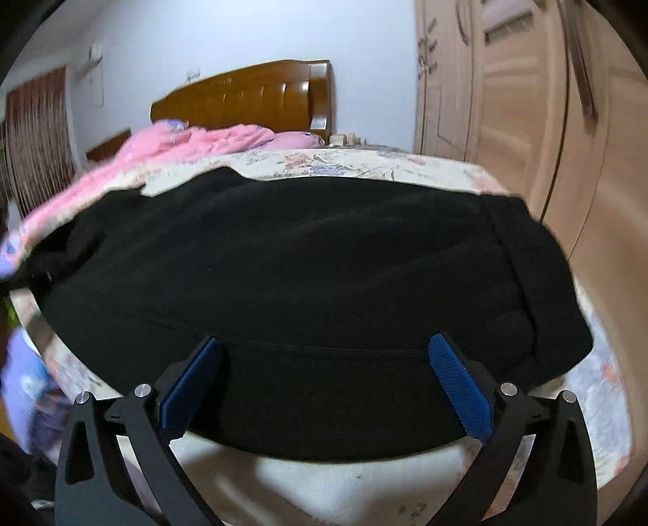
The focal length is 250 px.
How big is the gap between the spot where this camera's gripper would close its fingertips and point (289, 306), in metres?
0.03

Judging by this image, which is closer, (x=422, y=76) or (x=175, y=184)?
(x=175, y=184)

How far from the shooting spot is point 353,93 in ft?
4.83

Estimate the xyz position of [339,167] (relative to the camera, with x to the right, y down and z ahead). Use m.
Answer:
(0.024, -0.173, 0.406)

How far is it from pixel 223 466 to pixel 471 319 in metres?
0.15

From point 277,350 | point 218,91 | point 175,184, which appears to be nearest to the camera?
point 277,350

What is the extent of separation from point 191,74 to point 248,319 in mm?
2539

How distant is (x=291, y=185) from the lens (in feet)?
0.82

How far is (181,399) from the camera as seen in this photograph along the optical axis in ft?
0.22

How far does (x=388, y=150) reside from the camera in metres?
1.52

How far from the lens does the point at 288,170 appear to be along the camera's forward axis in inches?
15.81

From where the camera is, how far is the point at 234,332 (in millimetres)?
127

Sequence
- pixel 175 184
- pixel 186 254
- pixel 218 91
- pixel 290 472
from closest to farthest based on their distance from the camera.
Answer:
pixel 290 472, pixel 186 254, pixel 175 184, pixel 218 91

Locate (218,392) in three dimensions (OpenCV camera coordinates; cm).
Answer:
(-5.1, 6.0, 10.1)

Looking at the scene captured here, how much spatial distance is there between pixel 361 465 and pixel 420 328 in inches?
3.00

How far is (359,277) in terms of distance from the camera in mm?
154

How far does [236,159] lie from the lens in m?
0.51

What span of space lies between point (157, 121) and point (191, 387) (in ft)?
8.88

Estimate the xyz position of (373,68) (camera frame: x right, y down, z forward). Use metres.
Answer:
(0.334, -1.394, 1.315)

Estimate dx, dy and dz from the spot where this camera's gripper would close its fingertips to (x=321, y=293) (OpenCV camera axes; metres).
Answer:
(-0.004, -0.021, 0.017)

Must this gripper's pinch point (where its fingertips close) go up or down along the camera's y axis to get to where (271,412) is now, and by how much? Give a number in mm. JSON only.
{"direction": "down", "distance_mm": 28}

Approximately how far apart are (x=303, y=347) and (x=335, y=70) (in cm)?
192.4

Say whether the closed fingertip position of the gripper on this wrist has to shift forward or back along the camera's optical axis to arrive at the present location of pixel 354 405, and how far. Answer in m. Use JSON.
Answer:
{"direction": "back", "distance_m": 0.031}

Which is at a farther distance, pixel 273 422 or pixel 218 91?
pixel 218 91

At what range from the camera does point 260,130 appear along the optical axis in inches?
52.83

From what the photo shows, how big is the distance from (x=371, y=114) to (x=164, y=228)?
1776 mm
